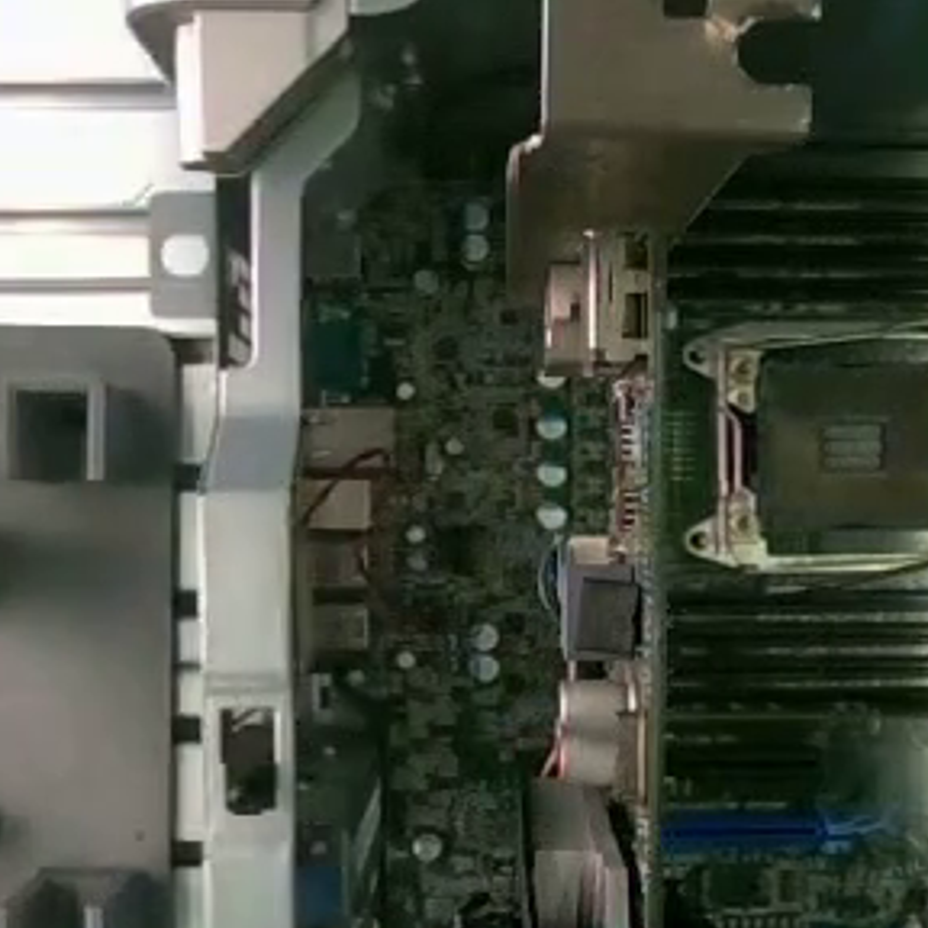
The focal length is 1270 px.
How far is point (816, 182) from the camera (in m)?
0.38
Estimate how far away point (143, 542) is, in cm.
39.7
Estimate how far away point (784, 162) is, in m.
0.38
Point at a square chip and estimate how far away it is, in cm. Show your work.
Position in the image: (858, 443)
Opposite edges: (852, 362), (852, 549)
Size in the image = 549 - 362 = 187 px
True size ≈ 5.7 cm
Depth = focal length × true size / size in the image = 1270 × 5.7 / 187 = 38.7 cm
